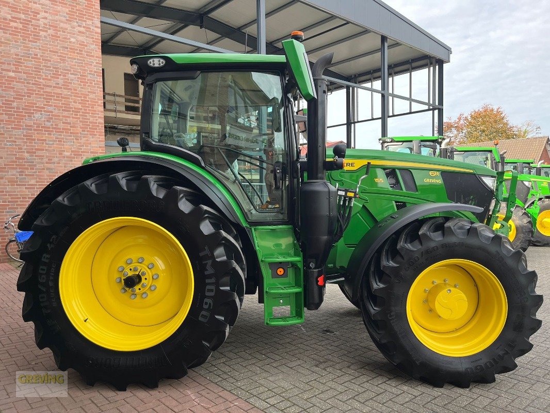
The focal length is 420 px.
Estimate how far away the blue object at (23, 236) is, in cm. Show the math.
Opposite edges: (14, 234), (32, 234)
Physical span ~ 32.4 cm
Span in the image = 32 - 14 = 18 px
Distance = focal length * physical span / span in the image = 420 * 32.4 / 18 = 756.0 cm
